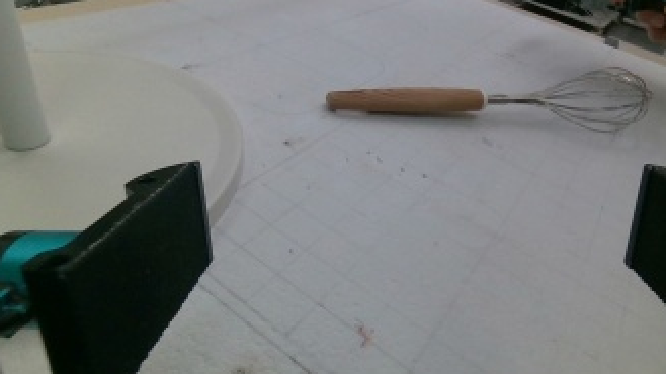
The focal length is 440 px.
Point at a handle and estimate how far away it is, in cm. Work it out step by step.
Location: (407, 100)
Opposite edges: (326, 100), (484, 100)
Apparent size = 484 - 326 = 158 px
True size ~ 12.4 cm
Depth = focal length * true size / apparent size = 440 * 12.4 / 158 = 34.5 cm
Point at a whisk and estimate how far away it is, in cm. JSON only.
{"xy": [600, 102], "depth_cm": 46.4}
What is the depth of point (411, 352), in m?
0.18
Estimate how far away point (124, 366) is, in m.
0.06
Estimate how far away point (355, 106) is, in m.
0.33
